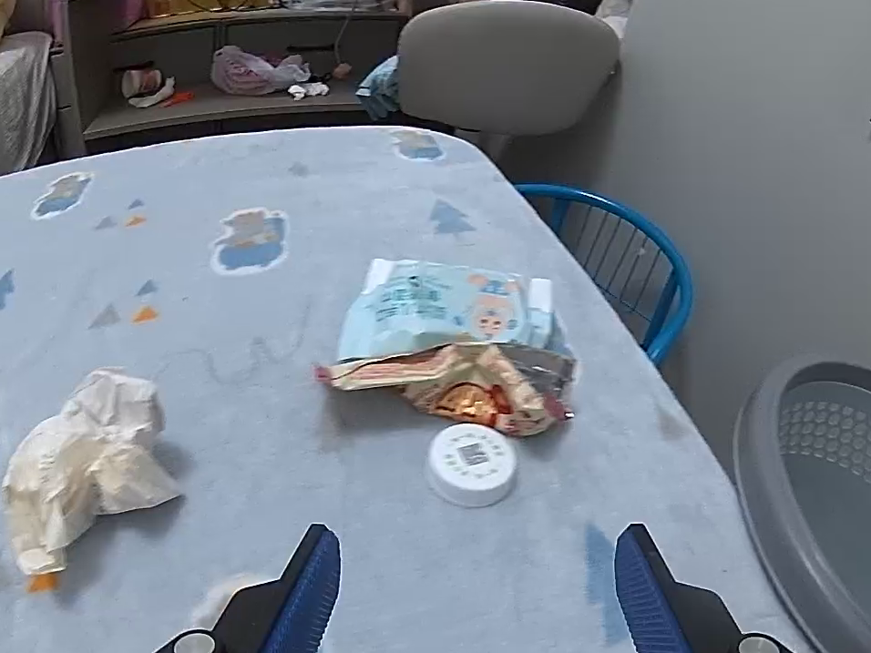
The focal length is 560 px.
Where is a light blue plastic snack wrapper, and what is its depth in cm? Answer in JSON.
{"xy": [410, 304], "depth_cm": 28.1}
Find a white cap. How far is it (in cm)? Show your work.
Location: (471, 461)
Edge pixels: (426, 465), (516, 465)
Apparent span = 516 - 426 = 90 px
Physical span ≈ 3.9 cm
Depth = focal length * physical span / apparent span = 560 * 3.9 / 90 = 24.3 cm
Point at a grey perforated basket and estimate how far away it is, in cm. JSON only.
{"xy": [861, 494], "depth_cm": 38.6}
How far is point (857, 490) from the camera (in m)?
0.387
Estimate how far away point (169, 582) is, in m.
0.188
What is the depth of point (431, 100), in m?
0.758
